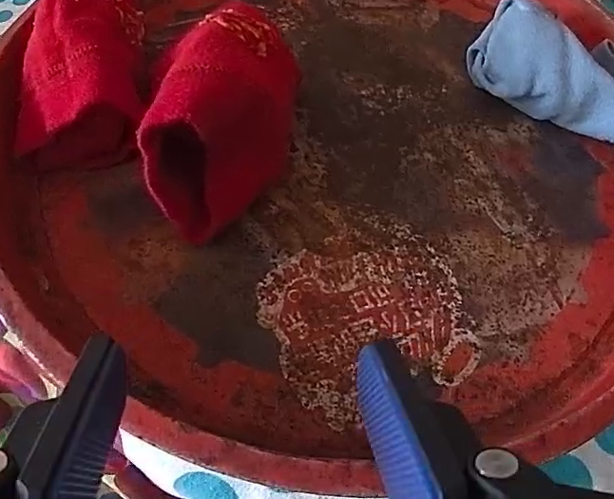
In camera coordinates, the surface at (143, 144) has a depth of 17.4 cm.
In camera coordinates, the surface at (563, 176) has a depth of 24.5 cm.
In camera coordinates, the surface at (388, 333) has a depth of 20.1 cm.
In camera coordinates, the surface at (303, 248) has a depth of 21.7 cm.
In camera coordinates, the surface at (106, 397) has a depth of 9.8 cm.
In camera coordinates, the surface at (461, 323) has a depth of 20.4 cm.
